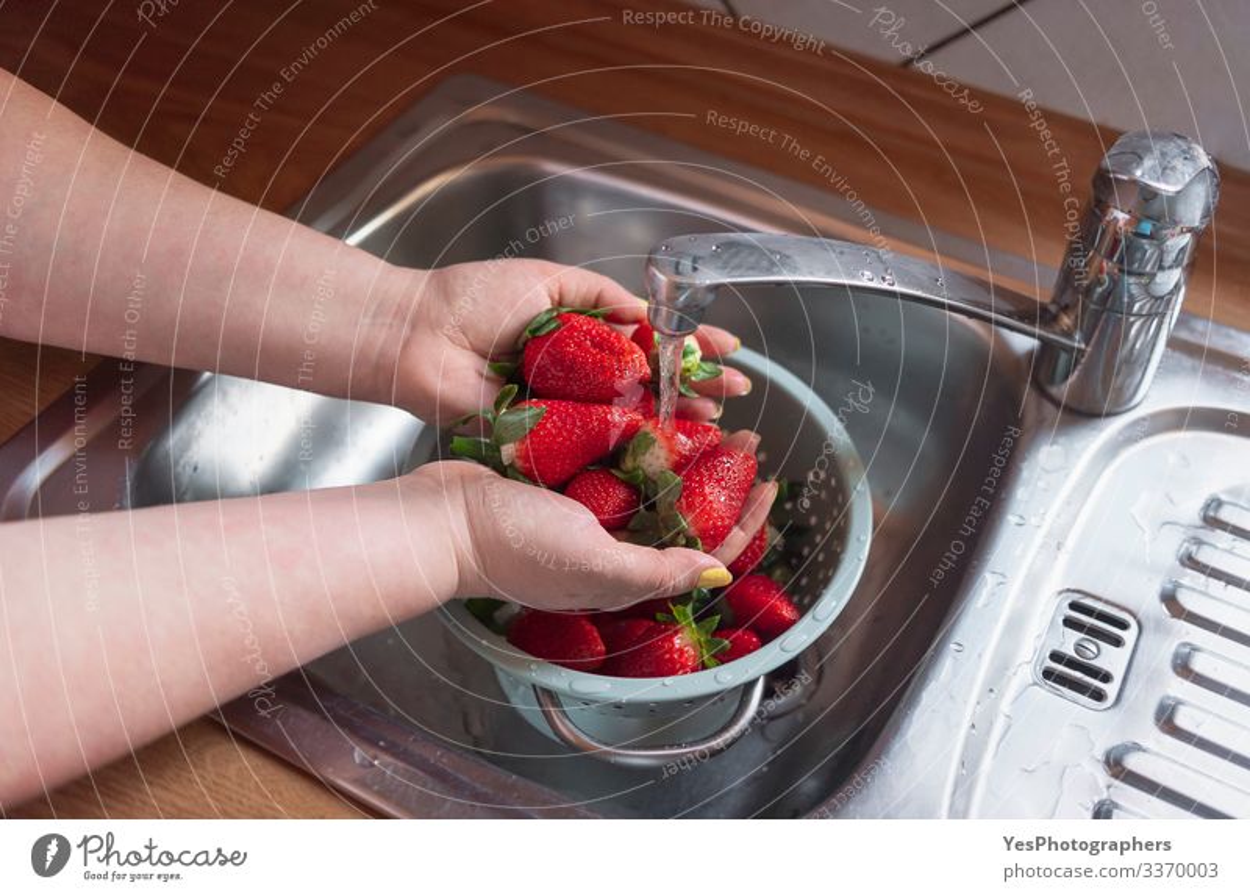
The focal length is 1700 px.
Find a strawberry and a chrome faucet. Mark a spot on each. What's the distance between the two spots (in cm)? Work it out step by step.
Strawberry: at (547, 438), depth ≈ 79.3 cm
Chrome faucet: at (1078, 310), depth ≈ 80.7 cm
Offset across the image ≈ 25.8 cm
Depth offset = 80.7 − 79.3 = 1.4 cm
Total distance = √(offset across the image² + depth offset²) = √(25.8² + 1.4²) = 25.8 cm
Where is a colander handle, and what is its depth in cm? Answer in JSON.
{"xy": [652, 752], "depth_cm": 79.0}
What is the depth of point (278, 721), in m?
0.733
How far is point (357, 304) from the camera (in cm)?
84.7
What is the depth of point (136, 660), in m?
0.689
